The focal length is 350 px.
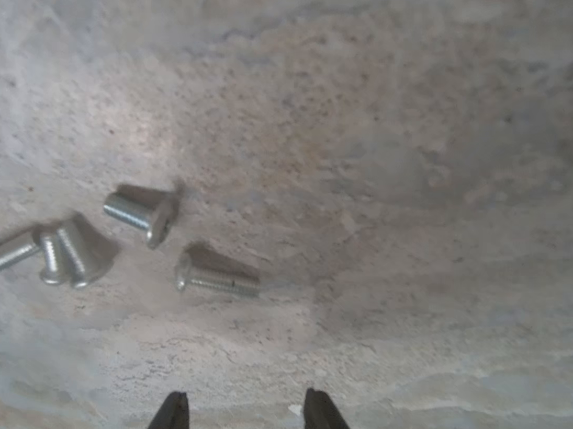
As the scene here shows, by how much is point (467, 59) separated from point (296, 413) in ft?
0.40

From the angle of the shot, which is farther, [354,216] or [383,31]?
[354,216]

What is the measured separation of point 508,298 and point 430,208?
0.04 metres

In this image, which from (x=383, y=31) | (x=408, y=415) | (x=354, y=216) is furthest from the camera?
(x=408, y=415)

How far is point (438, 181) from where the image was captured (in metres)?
0.09

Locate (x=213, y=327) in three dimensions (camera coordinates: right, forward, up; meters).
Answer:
(-0.024, 0.111, -0.034)

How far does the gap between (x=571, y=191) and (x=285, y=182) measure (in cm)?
6.6

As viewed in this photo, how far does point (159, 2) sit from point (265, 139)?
0.03 metres

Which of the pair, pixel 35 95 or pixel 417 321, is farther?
pixel 417 321

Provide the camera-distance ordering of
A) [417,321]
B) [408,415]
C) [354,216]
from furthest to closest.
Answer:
[408,415], [417,321], [354,216]

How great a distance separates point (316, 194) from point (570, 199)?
5.9cm

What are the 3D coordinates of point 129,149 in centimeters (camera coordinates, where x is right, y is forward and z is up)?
(-3.7, 7.8, 1.4)

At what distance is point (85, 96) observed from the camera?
71 millimetres

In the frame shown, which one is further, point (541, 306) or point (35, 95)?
point (541, 306)

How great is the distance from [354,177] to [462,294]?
1.95 inches

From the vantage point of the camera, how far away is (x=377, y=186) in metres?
0.09

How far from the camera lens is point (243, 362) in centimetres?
12.1

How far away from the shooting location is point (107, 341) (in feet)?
0.37

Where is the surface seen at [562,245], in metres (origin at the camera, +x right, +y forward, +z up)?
(0.069, 0.099, -0.007)

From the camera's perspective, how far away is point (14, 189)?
82 mm

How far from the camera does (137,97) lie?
0.236 ft

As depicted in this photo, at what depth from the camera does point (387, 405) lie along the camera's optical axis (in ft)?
0.45

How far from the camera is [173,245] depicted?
0.09 m
